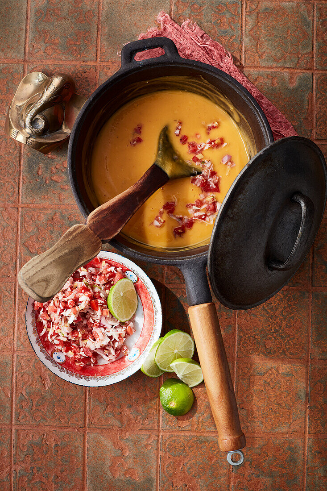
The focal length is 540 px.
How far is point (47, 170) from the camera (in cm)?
80.7
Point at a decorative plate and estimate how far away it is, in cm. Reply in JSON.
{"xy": [132, 342], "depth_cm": 78.0}
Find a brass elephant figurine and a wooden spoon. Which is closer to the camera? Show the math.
Brass elephant figurine: at (43, 111), depth ≈ 77.0 cm
Wooden spoon: at (99, 226), depth ≈ 61.8 cm
Depths: 61.8 < 77.0
Closer: wooden spoon
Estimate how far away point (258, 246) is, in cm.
62.2
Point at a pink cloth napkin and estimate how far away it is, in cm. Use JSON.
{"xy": [214, 58], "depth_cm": 79.2}
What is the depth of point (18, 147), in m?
0.807
